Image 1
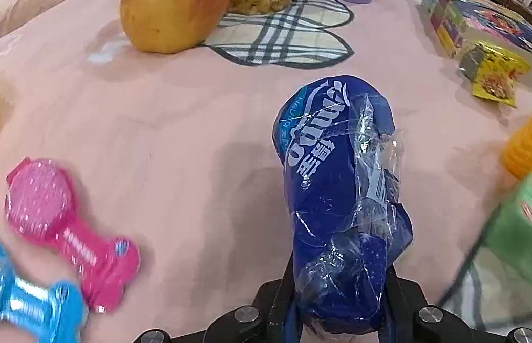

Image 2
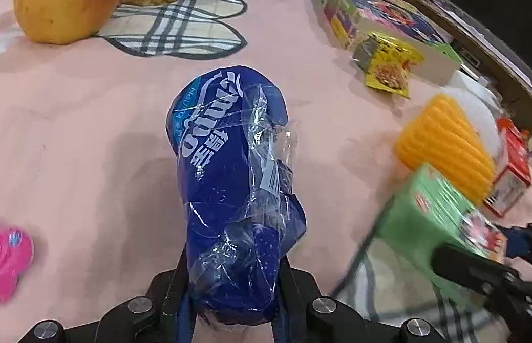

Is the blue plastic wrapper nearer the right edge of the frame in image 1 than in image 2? yes
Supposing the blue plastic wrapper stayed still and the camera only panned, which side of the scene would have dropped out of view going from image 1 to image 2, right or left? left
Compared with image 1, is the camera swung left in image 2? no
